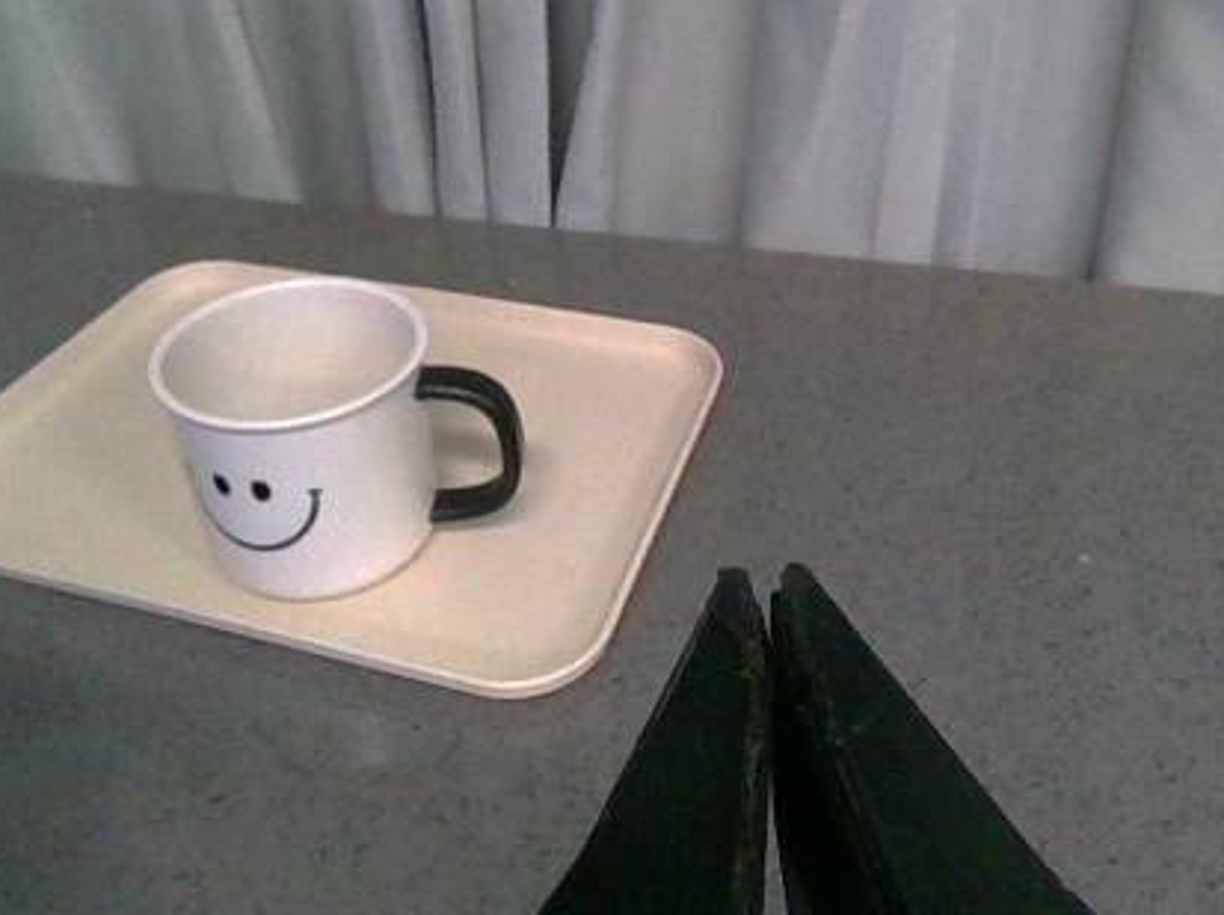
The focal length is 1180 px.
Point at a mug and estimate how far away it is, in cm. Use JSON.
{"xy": [291, 383], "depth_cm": 46.3}
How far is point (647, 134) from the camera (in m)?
0.64
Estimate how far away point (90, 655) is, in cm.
40.6
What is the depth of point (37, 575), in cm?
43.0
